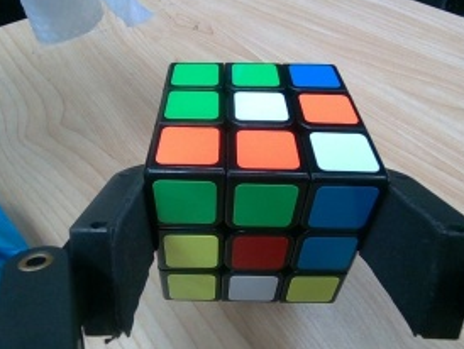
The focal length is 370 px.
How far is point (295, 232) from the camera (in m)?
0.084
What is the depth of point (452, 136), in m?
0.233
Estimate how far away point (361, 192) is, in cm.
7.7
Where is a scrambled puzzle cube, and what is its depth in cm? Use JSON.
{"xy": [265, 171], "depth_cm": 7.4}
